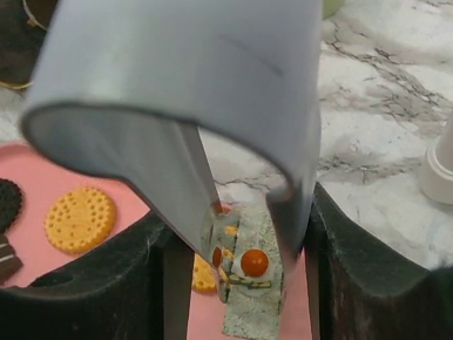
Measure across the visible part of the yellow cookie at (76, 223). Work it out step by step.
True span ≈ 4.8 cm
Endpoints: (54, 246), (106, 194)
Span in the image = √((106 - 54)² + (246 - 194)²) = 74 px
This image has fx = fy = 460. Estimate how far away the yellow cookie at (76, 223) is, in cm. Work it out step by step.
Depth = focal length · true span / span in the image = 460 · 4.8 / 74 = 29.8 cm
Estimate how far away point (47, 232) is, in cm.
31.8
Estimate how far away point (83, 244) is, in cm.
31.0
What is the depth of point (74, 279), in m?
0.073
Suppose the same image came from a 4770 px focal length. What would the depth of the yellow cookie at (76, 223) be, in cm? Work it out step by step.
Depth = focal length · true span / span in the image = 4770 · 4.8 / 74 = 309.4 cm
